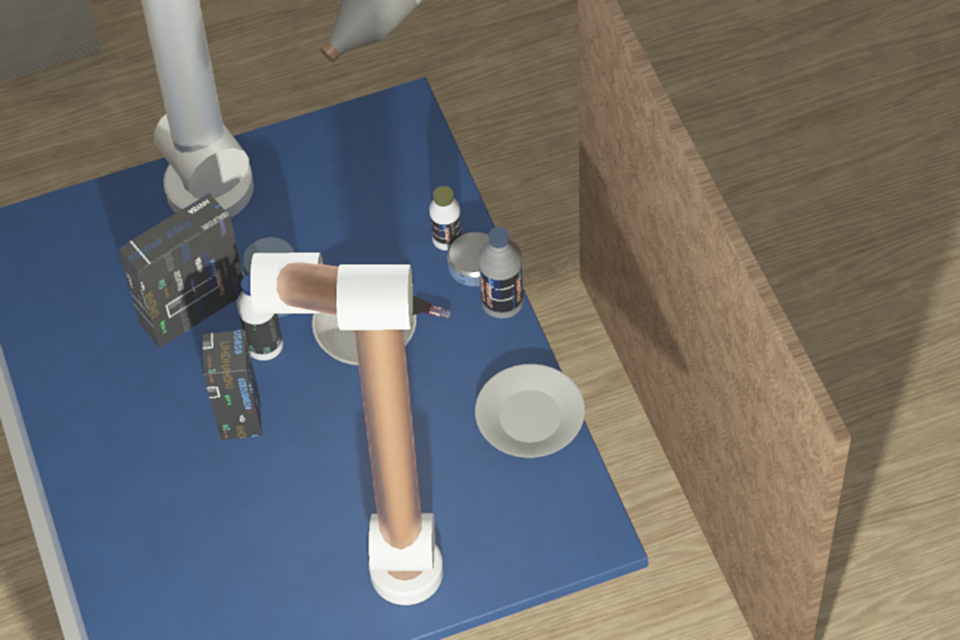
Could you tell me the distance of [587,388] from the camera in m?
4.27

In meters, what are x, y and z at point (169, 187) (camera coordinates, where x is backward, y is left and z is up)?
(-3.600, 0.492, 0.210)

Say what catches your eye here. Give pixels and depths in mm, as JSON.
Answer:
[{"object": "box", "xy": [231, 384], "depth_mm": 3254}]

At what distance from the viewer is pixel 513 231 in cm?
448.2

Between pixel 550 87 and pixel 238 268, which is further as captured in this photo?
pixel 550 87

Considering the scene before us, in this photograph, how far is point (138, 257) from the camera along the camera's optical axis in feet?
10.88

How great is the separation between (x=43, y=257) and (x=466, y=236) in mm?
669

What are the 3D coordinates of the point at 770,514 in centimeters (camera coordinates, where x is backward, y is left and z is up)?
(-360.3, -46.0, -30.8)

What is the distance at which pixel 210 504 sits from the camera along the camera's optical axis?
3.32 metres

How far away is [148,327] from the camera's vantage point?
3455 mm

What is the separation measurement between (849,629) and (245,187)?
132.0 centimetres

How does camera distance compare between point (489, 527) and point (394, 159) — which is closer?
point (489, 527)

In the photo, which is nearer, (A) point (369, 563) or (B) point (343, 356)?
(A) point (369, 563)

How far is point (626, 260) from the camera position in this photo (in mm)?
4000

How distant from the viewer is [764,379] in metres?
3.39

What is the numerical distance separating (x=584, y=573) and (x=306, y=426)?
48.0cm

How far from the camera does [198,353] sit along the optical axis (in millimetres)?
3465

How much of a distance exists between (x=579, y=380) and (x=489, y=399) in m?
0.92
